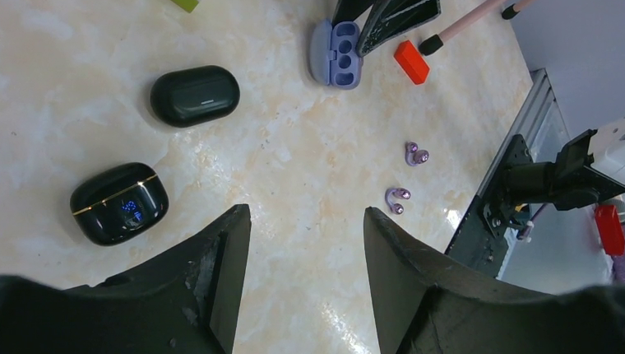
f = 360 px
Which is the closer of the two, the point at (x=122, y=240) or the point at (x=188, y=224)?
The point at (x=122, y=240) is closer to the camera.

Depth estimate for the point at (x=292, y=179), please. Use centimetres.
The camera is 32 centimetres from the point at (x=292, y=179).

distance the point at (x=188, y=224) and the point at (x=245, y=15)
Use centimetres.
Estimated: 18 centimetres.

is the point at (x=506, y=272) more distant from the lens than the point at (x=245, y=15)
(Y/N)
Y

